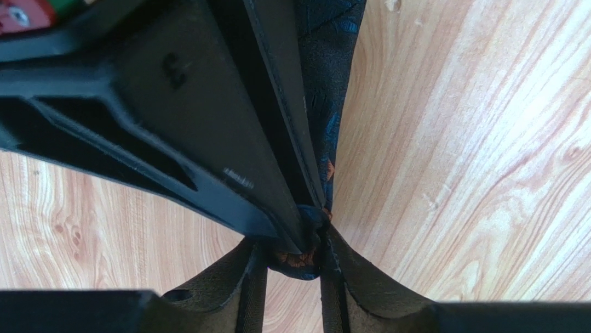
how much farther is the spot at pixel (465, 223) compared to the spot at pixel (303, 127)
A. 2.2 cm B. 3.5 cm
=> B. 3.5 cm
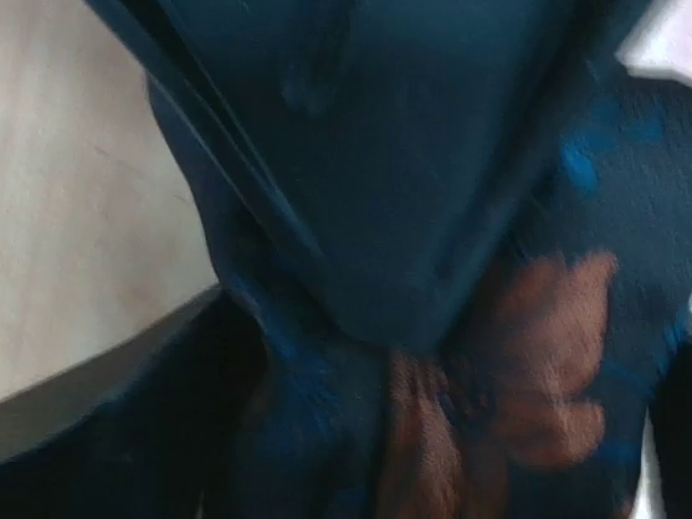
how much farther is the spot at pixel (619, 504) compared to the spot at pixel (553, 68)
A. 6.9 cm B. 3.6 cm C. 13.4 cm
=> B. 3.6 cm
